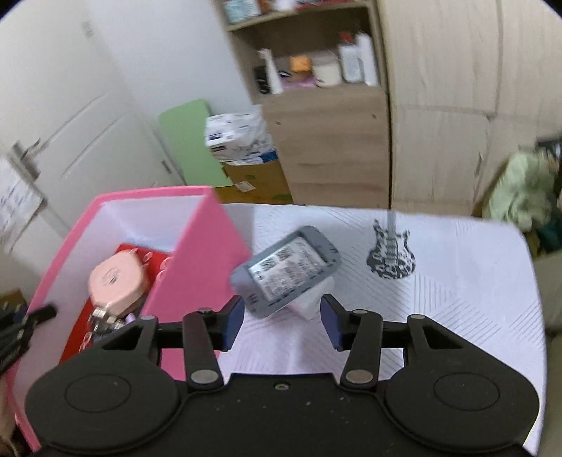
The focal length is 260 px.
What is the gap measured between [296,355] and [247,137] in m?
1.12

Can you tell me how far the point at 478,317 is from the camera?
187 millimetres

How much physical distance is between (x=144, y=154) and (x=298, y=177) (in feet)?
3.29

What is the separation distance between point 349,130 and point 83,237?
35.12 inches

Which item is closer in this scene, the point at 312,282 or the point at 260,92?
the point at 312,282

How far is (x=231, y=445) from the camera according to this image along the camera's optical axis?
0.04m

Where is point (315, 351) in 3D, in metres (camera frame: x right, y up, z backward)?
(0.031, -0.097, -0.217)

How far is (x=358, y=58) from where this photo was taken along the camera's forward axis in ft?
2.33

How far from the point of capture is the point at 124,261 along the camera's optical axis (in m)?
0.28

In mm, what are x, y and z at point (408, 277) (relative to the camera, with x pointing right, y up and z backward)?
(126, -36, -236)

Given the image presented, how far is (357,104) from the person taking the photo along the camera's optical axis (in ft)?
2.59

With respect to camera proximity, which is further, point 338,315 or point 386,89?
point 386,89

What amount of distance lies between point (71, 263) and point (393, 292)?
1.241 feet

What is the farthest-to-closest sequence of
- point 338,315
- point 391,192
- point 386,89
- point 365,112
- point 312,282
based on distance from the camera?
1. point 391,192
2. point 365,112
3. point 386,89
4. point 312,282
5. point 338,315

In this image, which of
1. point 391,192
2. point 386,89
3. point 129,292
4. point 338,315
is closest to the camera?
point 338,315

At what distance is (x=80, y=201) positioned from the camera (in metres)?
1.00

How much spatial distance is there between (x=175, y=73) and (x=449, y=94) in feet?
4.33

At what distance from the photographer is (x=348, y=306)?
0.23m

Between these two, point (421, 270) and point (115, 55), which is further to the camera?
point (115, 55)

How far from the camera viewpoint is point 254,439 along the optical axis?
0.04 m

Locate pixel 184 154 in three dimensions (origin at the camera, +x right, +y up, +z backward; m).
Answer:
(-0.615, 0.557, -1.524)

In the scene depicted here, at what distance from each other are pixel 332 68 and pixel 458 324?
88.8 cm

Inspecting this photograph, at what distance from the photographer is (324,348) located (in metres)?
0.22
